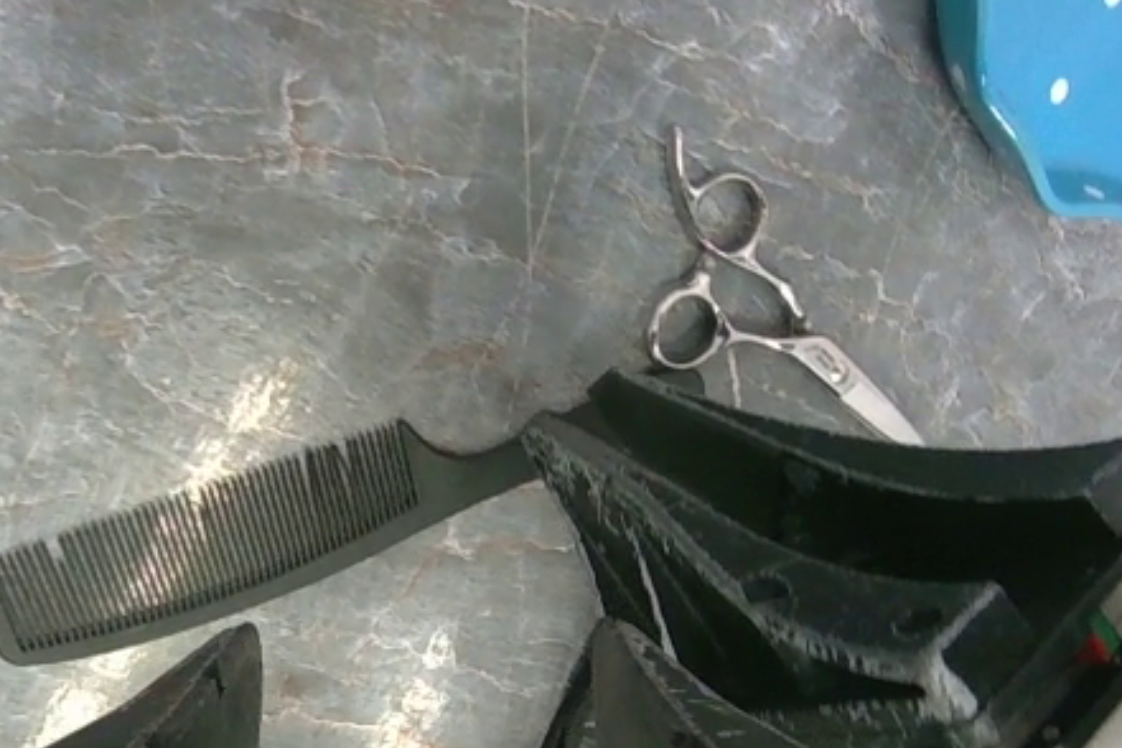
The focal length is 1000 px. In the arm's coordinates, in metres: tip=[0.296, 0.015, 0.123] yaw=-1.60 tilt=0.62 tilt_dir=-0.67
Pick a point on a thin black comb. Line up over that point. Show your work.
Thin black comb: at (181, 561)
Where the gripper would land: (247, 432)
Gap right in the picture ≈ -0.019 m
Gap up in the picture ≈ -0.032 m
Picture right, in the arm's axes = (cos(yaw), sin(yaw)) = (cos(-1.60), sin(-1.60)) = (-0.029, -1.000)
Picture up, in the arm's axes = (-sin(yaw), cos(yaw)) = (1.000, -0.029)
Move = gap right * picture right + gap up * picture up = -0.019 * (-0.029, -1.000) + (-0.032) * (1.000, -0.029) = (-0.031, 0.020) m
Target = tip + move = (0.296, 0.015) + (-0.031, 0.020) = (0.265, 0.035) m
Length of the move = sqrt((-0.031)^2 + 0.020^2) = 0.037 m
Lined up before the move (within 0.02 m)? 0.037 >= 0.02, so no
